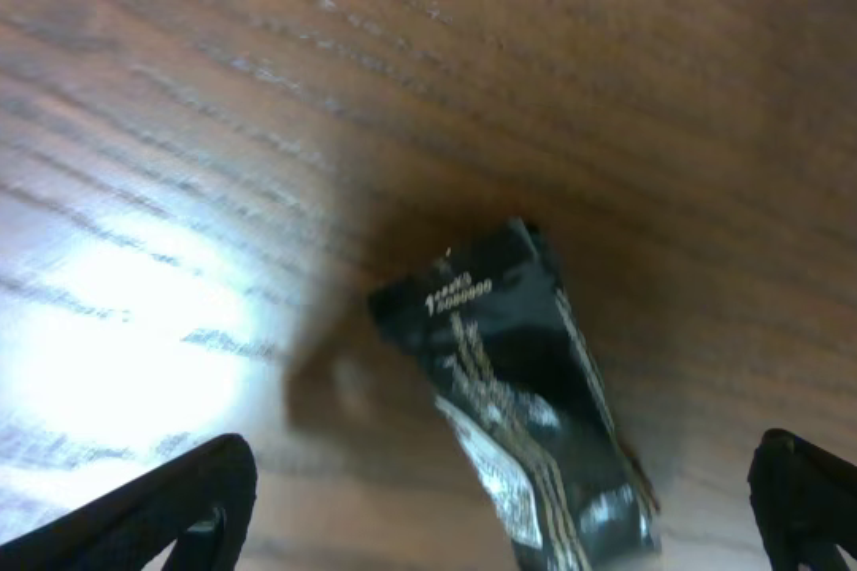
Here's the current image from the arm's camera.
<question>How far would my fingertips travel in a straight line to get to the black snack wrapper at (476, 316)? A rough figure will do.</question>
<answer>30 millimetres away.</answer>
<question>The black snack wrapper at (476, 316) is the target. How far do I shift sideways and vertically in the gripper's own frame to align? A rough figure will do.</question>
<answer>Move 3 millimetres to the left and 29 millimetres up.</answer>
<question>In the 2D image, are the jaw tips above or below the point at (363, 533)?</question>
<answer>In the 2D image, the jaw tips are above the point at (363, 533).</answer>
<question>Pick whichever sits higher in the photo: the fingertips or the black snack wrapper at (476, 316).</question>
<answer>The black snack wrapper at (476, 316) is higher in the photo.</answer>
